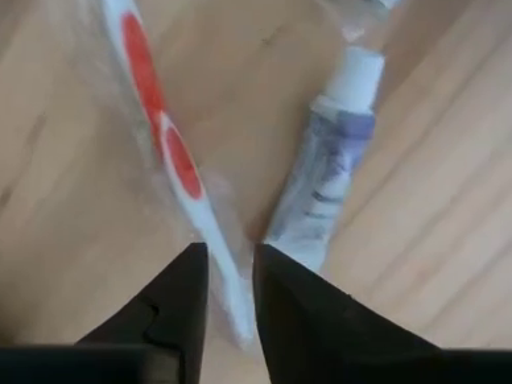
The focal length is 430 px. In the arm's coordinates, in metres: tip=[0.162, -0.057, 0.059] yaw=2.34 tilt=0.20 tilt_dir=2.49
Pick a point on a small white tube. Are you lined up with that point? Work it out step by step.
Small white tube: at (322, 172)
Spot straight below the gripper: (193, 183)
Gap right in the image ≈ 0.049 m
Gap up in the image ≈ 0.004 m
Image right, in the arm's axes = (cos(yaw), sin(yaw)) = (cos(2.34), sin(2.34)) = (-0.696, 0.718)
Image up, in the arm's axes = (-sin(yaw), cos(yaw)) = (-0.718, -0.696)
Move = gap right × image right + gap up × image up = 0.049 × (-0.696, 0.718) + 0.004 × (-0.718, -0.696) = (-0.037, 0.032) m
New position = tip + move = (0.162, -0.057) + (-0.037, 0.032) = (0.125, -0.025) m
Distance to move = √((-0.037)² + 0.032²) = 0.049 m
Lined up (within 0.02 m)? 0.049 ≥ 0.02, so no
